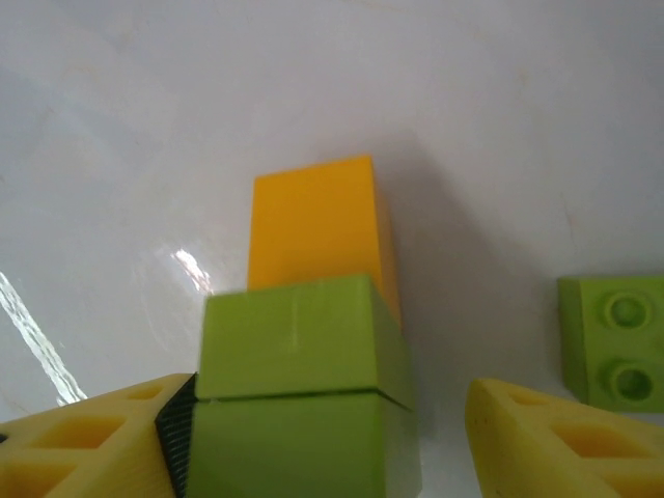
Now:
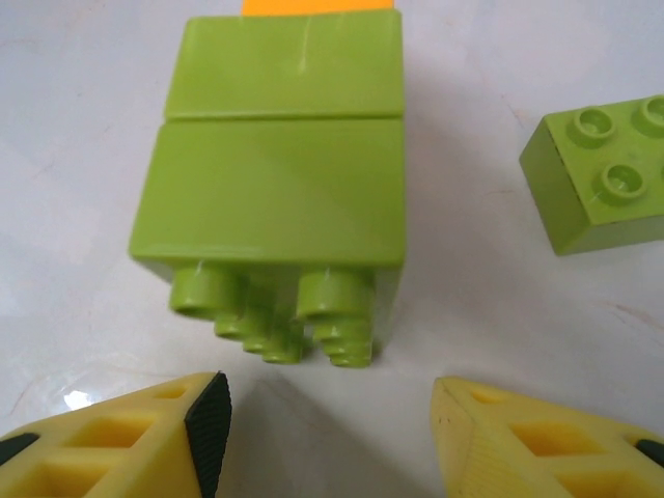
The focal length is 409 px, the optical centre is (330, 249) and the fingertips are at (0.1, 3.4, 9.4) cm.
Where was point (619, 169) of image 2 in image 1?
[633, 374]
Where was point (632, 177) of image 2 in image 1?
[641, 386]
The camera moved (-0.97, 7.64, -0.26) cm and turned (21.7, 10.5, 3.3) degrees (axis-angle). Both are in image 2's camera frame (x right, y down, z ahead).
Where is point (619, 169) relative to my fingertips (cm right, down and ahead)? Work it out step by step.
Match in image 1: (633, 374)
Lens distortion: small
Corrected for the turn = (633, 374) rotated by (-21.7, -10.5, -3.3) degrees = (585, 527)
Shift in y = 527 - 169 = 358 px
Pixels from centre = 527 - 249 = 278 px
Depth = (focal length * move down - pixels from centre * move ahead) / shift = (409 * 7.64 - 278 * (-0.26)) / 358 = (3124.76 - (-72.28)) / 358 = 3197.04 / 358 = 8.9 cm
Right of the camera = (x - centre x) * depth / focal length = (619 - 330) * 8.9 / 409 = 6.3 cm
Down from the camera = (y - centre y) * depth / focal length = (169 - 249) * 8.9 / 409 = -1.7 cm
Offset = (right, down, depth) - fingertips = (6.3, -1.7, 8.9) - (0.1, 3.4, 9.4) = (6.2, -5.1, -0.5) cm
Between the fingers? no
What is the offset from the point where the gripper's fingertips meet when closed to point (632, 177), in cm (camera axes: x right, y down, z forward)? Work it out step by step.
Match in image 1: (641, 386)
Lens distortion: small
Corrected for the turn = (641, 386) rotated by (-21.7, -10.5, -3.3) degrees = (597, 541)
Shift in y = 541 - 177 = 364 px
Pixels from centre = 541 - 249 = 292 px
Depth = (focal length * move down - pixels from centre * move ahead) / shift = (409 * 7.64 - 292 * (-0.26)) / 364 = (3124.76 - (-75.92)) / 364 = 3200.68 / 364 = 8.8 cm
Right of the camera = (x - centre x) * depth / focal length = (632 - 330) * 8.8 / 409 = 6.5 cm
Down from the camera = (y - centre y) * depth / focal length = (177 - 249) * 8.8 / 409 = -1.5 cm
Offset = (right, down, depth) - fingertips = (6.5, -1.5, 8.8) - (0.1, 3.4, 9.4) = (6.4, -4.9, -0.6) cm
Between the fingers? no
